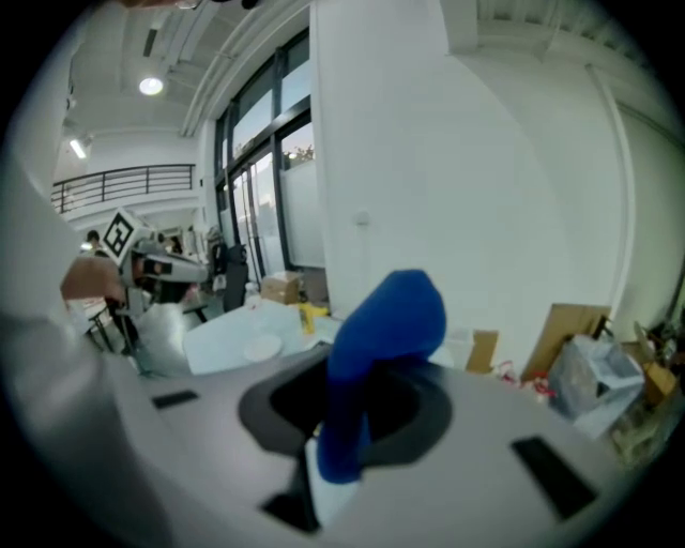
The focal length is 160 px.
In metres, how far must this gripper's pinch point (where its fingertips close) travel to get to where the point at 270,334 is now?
0.716

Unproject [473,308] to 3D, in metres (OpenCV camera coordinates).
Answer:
(0.811, 0.257, 0.867)

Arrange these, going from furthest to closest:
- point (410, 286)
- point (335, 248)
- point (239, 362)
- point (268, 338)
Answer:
1. point (335, 248)
2. point (268, 338)
3. point (239, 362)
4. point (410, 286)

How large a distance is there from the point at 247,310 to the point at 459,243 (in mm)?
1374

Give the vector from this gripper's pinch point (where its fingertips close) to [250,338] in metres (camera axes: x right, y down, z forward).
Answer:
(-0.437, 0.268, 0.534)

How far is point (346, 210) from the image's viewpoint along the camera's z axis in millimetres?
1199

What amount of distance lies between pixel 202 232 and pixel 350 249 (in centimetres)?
449.4

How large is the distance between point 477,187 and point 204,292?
5.150 metres

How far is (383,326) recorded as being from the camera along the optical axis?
7.3 cm

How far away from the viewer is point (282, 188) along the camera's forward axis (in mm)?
1993

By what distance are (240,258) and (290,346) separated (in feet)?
3.060

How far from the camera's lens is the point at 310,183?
173.2 centimetres

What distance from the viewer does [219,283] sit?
3301mm

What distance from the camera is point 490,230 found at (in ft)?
2.379

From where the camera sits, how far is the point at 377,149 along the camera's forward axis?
0.945 m

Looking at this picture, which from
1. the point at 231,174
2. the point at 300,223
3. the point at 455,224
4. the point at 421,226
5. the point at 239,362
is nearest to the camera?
the point at 239,362

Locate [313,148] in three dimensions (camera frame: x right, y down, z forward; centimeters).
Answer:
(-40.6, -141.8, 160.8)

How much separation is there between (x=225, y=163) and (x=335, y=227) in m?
3.669

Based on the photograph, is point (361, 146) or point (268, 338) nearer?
point (268, 338)

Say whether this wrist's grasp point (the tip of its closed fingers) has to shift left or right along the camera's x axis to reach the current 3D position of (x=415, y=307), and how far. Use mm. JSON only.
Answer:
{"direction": "right", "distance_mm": 40}

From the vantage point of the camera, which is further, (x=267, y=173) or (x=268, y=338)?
(x=267, y=173)

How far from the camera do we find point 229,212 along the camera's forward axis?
9.928ft

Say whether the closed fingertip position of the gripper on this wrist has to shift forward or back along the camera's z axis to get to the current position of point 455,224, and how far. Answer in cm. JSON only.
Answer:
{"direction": "forward", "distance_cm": 72.3}

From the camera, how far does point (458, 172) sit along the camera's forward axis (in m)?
0.739

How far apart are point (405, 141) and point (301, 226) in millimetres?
1514

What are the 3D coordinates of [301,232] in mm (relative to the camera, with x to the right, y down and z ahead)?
(-599, -470, 2010)

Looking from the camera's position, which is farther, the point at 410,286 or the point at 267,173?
the point at 267,173
